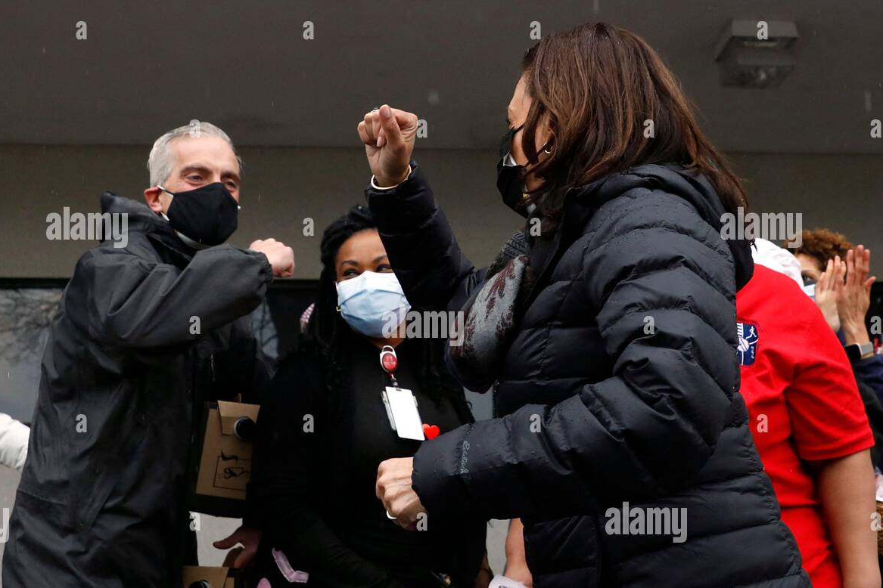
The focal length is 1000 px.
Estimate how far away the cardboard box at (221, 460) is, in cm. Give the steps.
Endpoints: (234, 401), (217, 516)
True span ≈ 36.6 cm
Span in the image = √((234 − 217)² + (516 − 401)²) = 116 px
Depth = focal length × true span ÷ span in the image = 1000 × 36.6 ÷ 116 = 315.5 cm
